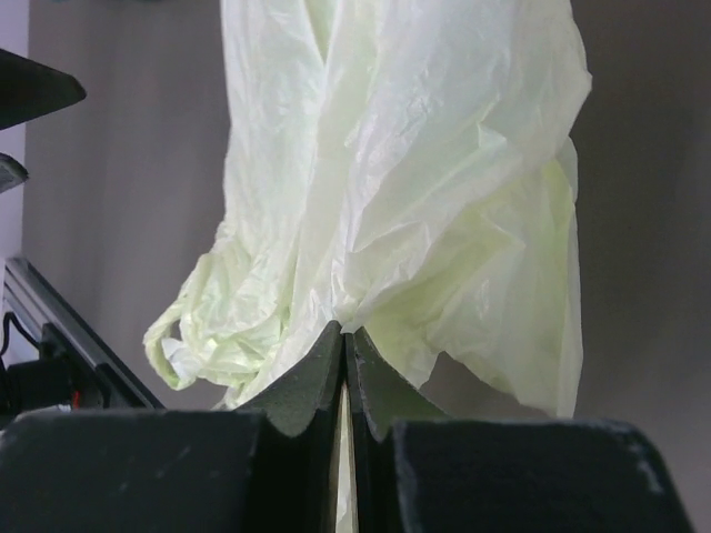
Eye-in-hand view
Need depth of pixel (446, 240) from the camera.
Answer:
14.6 cm
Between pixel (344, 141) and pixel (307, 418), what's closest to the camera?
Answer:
pixel (307, 418)
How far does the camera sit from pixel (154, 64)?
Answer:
40.0 cm
